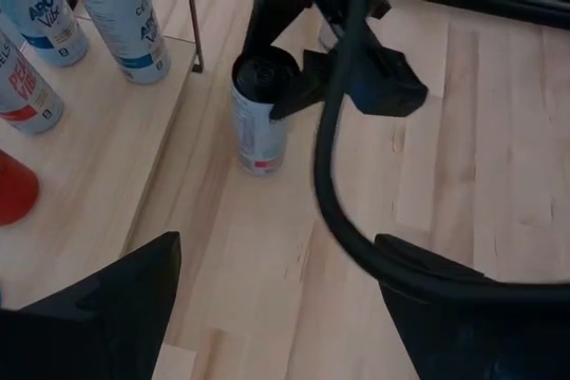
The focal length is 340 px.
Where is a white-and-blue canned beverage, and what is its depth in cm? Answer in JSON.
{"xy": [122, 17], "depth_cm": 29.7}
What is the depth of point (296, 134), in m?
0.428
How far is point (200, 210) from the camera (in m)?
0.393
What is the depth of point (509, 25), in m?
0.497
